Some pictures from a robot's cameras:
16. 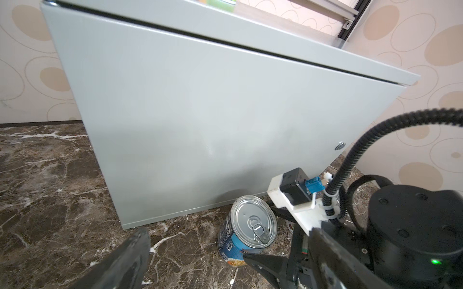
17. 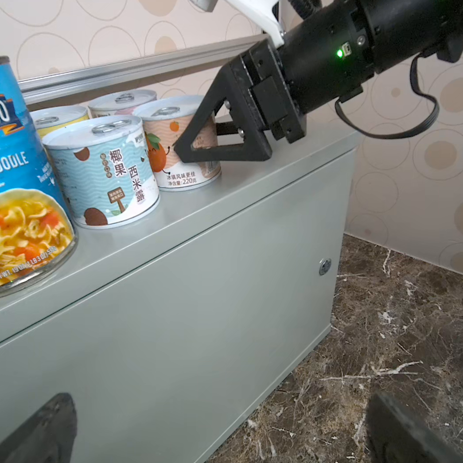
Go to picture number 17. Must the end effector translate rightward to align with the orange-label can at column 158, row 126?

no

